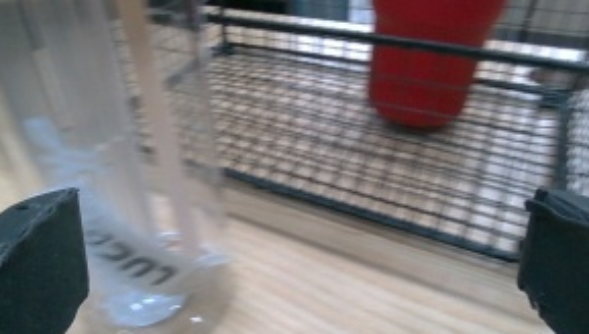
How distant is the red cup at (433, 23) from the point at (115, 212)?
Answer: 211 mm
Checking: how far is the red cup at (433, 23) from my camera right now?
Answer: 262 mm
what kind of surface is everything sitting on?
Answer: Light wood-look surface
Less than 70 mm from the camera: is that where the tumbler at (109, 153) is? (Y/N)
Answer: N
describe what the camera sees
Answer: A blurry close view of a clear container with dark lettering between dark gripper fingers, next to a black wire mesh basket with a red cup-like object in it.
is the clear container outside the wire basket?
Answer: Yes, it's outside.
